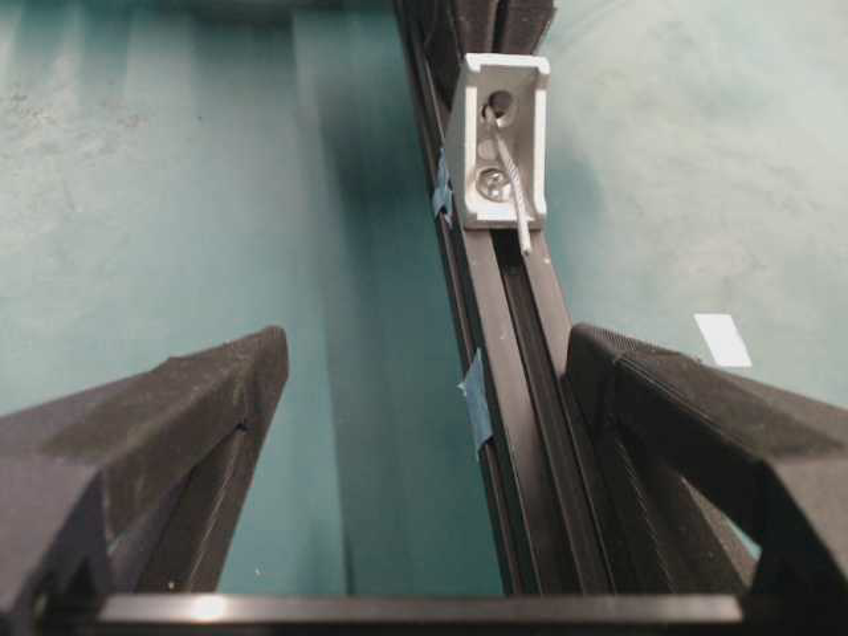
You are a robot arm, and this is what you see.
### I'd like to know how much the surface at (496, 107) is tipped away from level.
85°.

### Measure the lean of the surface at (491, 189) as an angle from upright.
81°.

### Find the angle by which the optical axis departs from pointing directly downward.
40°.

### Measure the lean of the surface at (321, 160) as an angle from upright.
90°.

